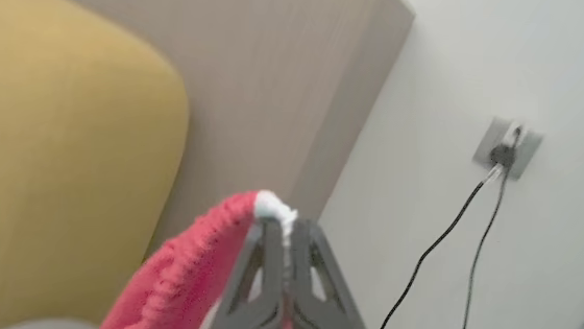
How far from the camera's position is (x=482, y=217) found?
93.5 centimetres

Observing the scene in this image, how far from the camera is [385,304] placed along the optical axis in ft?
3.271

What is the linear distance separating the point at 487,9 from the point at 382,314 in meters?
0.600

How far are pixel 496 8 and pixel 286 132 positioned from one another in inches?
17.61

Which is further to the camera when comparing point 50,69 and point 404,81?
point 404,81

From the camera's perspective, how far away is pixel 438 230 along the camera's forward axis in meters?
0.961

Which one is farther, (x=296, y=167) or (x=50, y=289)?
(x=296, y=167)

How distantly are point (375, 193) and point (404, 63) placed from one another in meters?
0.250

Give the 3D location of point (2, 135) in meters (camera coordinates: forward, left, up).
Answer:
(0.555, 0.319, 0.032)

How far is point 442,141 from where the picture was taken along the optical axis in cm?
94.7

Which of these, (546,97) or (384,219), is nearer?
(546,97)

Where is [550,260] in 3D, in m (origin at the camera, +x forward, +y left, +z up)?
(0.904, -0.462, -0.172)

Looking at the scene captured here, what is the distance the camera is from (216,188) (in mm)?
813

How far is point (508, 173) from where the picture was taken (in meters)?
0.905

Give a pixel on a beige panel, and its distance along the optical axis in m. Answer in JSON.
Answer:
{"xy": [241, 4], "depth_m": 0.775}

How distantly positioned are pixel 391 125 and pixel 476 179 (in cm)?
18.2

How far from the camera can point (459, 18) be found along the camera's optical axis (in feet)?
3.032

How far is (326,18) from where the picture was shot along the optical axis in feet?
2.397
